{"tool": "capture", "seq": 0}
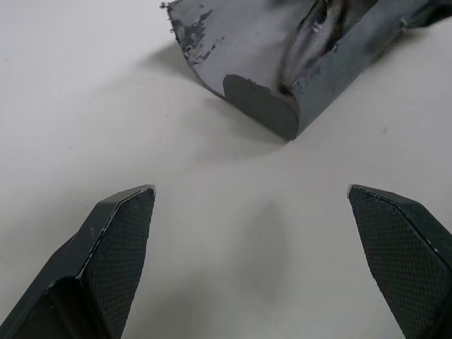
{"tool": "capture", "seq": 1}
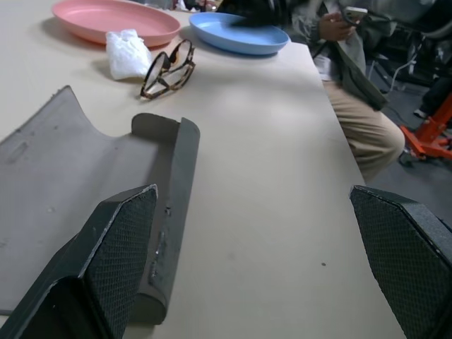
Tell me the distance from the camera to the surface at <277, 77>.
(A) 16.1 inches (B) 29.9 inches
A
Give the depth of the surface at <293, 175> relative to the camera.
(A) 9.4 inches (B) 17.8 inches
A
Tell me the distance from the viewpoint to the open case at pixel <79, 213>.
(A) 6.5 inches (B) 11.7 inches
A
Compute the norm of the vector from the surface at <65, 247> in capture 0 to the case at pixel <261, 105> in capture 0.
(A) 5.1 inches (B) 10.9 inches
A
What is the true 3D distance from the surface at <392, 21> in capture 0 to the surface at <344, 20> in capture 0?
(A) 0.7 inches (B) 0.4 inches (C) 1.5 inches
C
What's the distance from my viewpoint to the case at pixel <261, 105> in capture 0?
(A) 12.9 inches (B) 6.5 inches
B
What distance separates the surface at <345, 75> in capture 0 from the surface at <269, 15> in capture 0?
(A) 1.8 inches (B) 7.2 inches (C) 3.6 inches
C
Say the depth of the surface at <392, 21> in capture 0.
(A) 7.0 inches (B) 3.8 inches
A
